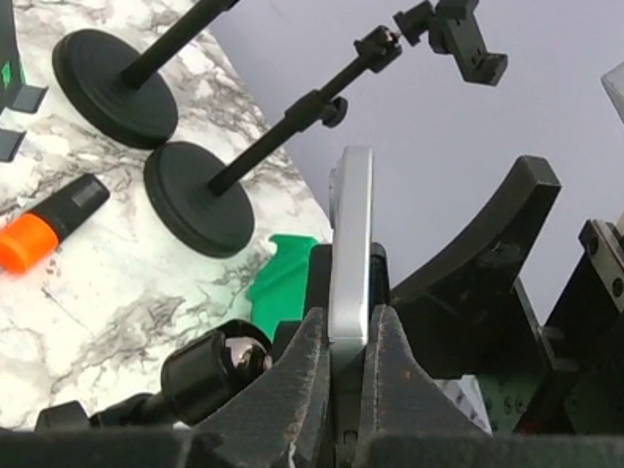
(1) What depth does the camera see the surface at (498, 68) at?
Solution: 42.6 cm
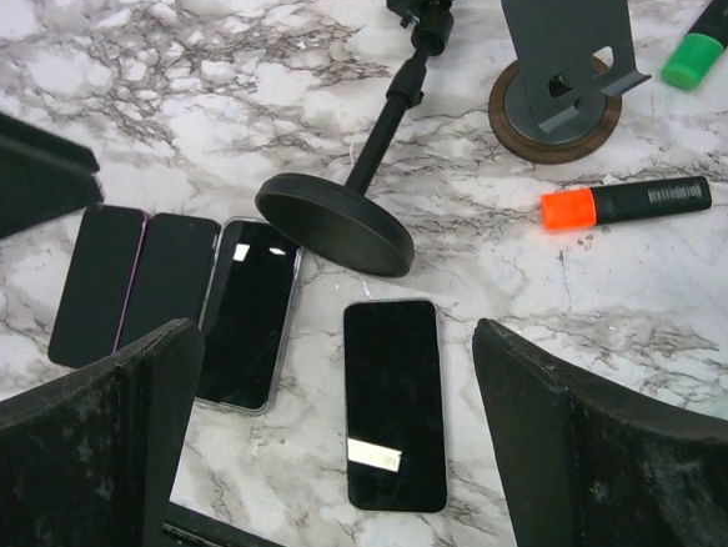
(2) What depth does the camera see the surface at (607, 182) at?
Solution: 35.1 cm
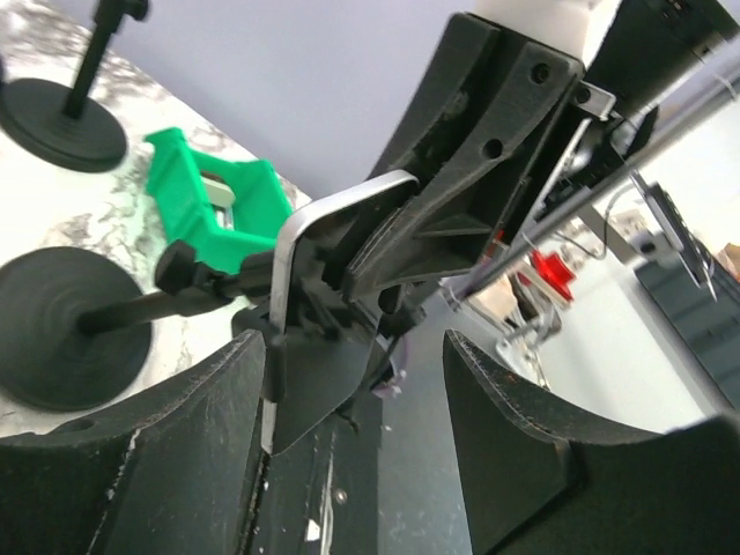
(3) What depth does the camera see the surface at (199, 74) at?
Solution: 64.1 cm
